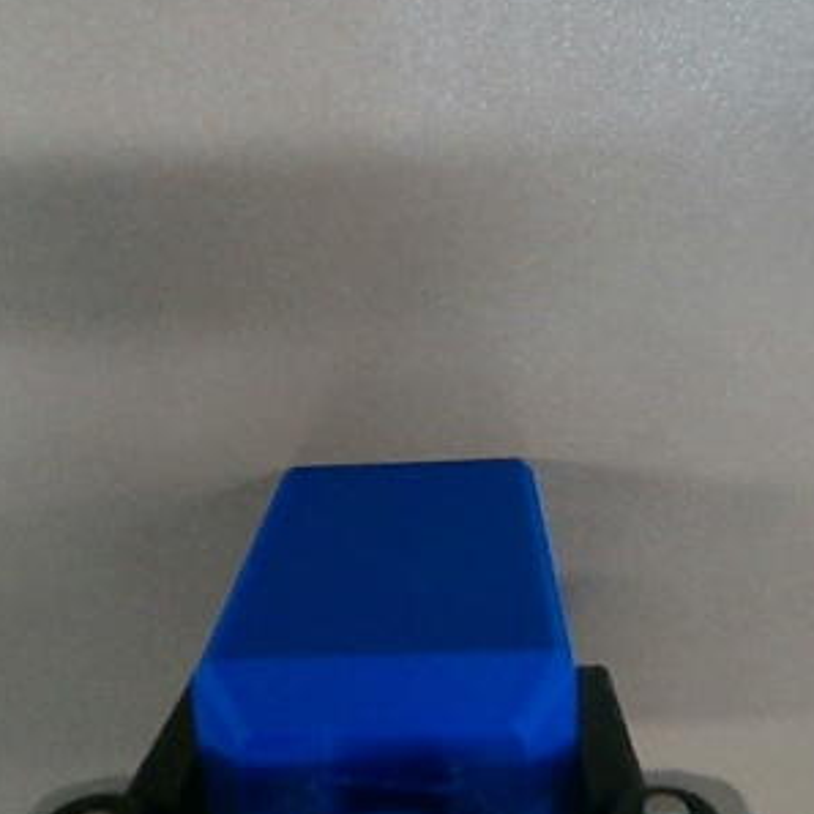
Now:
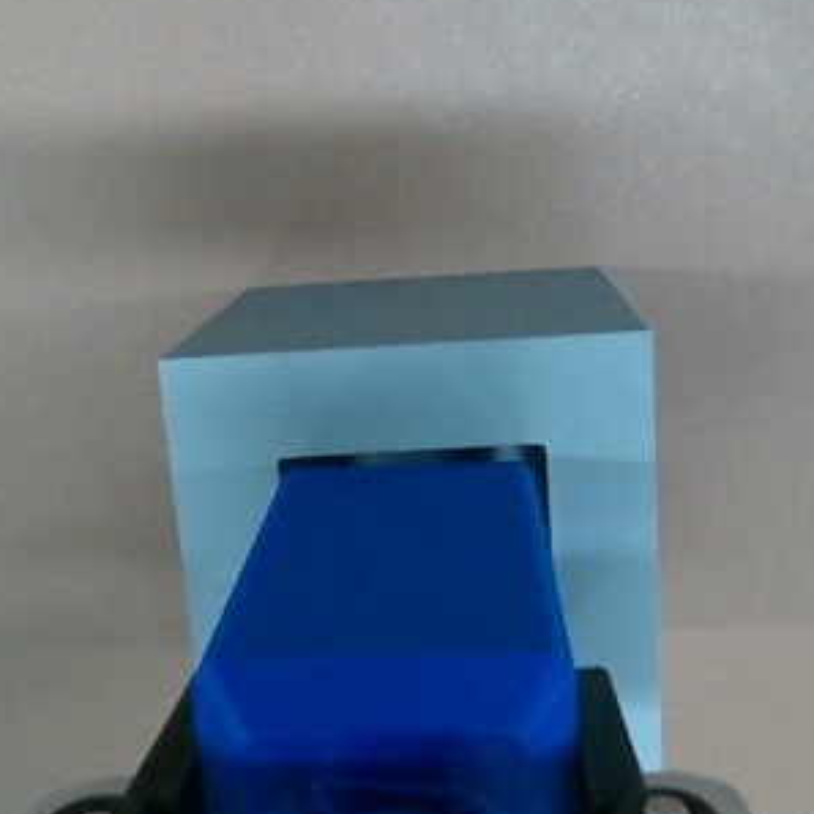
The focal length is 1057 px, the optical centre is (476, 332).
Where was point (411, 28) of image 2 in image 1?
out of view
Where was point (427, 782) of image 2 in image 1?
moved
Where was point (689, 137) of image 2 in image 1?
out of view
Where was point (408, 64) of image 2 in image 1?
out of view
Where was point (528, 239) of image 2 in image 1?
out of view
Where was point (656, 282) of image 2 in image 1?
out of view
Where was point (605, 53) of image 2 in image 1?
out of view
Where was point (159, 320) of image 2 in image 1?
out of view
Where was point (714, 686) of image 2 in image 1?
out of view
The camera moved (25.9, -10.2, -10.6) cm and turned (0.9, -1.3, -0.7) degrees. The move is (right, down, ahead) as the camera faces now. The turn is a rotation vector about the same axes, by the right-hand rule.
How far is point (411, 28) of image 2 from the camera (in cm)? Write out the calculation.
Same point in image 1: out of view, so can't triangulate
Depth: about 25.2 cm
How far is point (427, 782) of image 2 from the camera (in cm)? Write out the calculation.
Same point in image 1: it moved, so can't triangulate
Depth: about 12.2 cm
